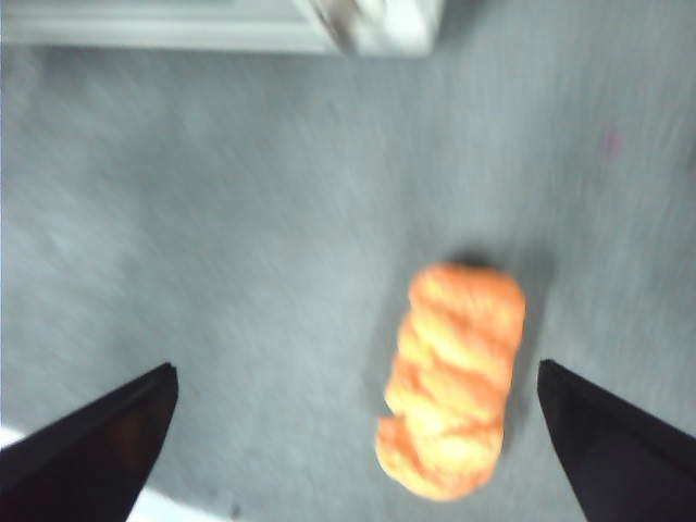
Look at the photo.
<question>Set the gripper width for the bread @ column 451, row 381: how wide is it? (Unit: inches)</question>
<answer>2.2in</answer>
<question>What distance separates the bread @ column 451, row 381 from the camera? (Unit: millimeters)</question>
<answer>227mm</answer>
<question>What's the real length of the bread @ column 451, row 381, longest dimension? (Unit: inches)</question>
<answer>4.4in</answer>
